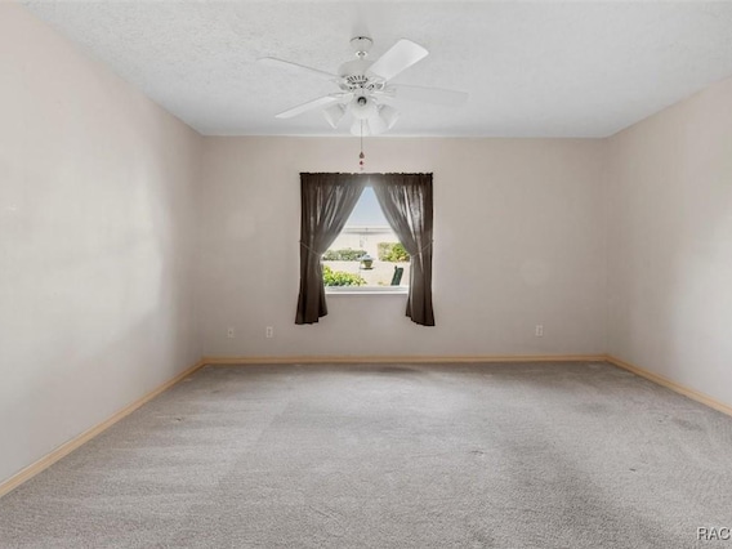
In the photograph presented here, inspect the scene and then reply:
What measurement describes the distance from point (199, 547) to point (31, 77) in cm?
251

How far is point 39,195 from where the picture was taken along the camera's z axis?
2607 mm

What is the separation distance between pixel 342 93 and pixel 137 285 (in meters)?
2.25

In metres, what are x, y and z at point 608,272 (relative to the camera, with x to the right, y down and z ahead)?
(2.66, -0.02, 5.03)

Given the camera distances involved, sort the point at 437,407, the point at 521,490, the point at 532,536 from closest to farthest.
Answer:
the point at 532,536 → the point at 521,490 → the point at 437,407

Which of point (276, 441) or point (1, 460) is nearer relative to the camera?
point (1, 460)

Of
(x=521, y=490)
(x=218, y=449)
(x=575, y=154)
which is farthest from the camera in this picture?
(x=575, y=154)

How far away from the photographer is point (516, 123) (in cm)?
452

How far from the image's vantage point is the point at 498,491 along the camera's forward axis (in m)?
2.27

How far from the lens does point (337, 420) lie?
3322 mm

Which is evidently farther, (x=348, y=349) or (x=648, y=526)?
(x=348, y=349)

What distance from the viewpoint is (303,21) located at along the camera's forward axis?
2.62 meters

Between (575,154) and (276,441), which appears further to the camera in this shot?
(575,154)

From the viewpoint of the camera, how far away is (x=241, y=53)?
119 inches

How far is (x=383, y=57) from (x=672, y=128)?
10.2 feet

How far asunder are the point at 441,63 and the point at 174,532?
305cm

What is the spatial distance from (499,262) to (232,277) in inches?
115

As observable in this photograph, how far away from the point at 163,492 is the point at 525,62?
3.34 metres

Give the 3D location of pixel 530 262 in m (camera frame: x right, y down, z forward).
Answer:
(1.81, -0.13, 5.09)

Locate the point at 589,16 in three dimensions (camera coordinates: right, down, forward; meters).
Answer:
(1.22, -1.41, 2.51)

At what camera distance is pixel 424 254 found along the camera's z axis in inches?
197

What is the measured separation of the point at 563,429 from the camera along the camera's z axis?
121 inches

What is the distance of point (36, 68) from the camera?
259cm
